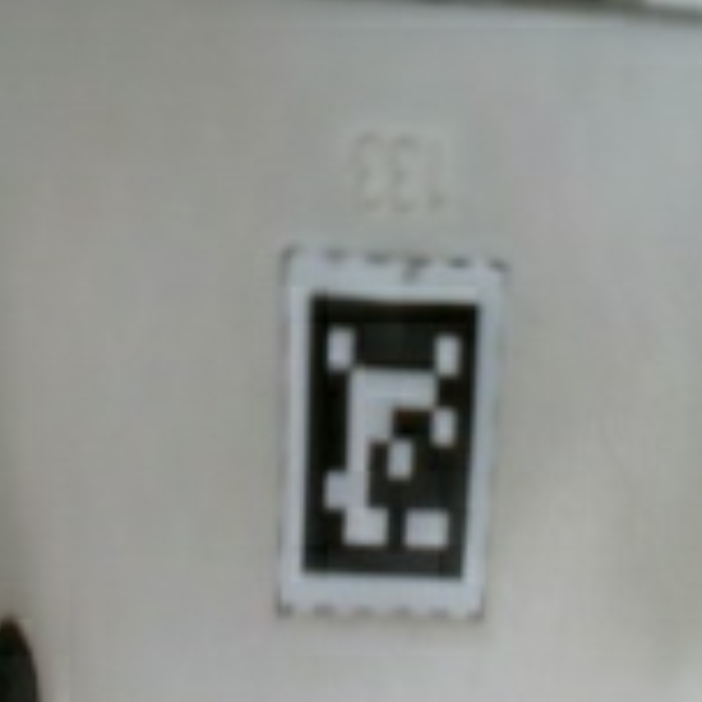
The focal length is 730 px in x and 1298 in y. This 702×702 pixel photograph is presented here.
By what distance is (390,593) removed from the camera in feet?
0.300

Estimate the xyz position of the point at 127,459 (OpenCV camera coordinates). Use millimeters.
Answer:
(-26, 7, 86)

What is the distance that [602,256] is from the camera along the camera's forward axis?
8.4 cm

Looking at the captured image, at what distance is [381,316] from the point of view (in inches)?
3.31

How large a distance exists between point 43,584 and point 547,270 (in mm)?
63

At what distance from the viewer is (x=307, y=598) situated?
91 mm

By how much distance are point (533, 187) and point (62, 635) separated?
0.063m

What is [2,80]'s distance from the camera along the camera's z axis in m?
0.077

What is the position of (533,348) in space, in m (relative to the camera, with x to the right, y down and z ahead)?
(0.022, 0.000, 0.086)

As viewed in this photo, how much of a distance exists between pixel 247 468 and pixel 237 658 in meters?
0.015

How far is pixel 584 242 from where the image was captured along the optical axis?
0.084 m

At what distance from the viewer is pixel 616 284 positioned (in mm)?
85

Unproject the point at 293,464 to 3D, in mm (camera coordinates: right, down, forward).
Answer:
(-7, 8, 87)

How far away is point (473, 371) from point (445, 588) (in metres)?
0.017

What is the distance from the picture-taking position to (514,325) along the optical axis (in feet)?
0.280

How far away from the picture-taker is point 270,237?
8.2 centimetres

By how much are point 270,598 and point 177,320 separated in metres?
0.023

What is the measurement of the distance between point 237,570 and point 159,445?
0.013 metres
